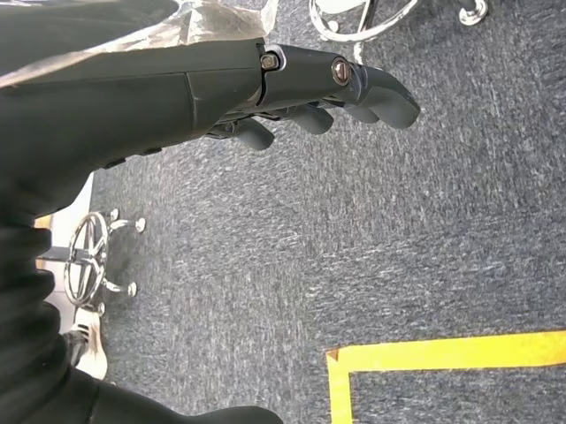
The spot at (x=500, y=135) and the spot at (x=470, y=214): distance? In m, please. 0.135 m
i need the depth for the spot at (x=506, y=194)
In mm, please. 571 mm
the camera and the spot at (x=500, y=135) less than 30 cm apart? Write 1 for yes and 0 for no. 0
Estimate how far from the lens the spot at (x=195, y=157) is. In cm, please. 117.2 cm
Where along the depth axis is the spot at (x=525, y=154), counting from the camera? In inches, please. 22.2 in
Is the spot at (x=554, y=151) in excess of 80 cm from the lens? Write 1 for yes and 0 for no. 0
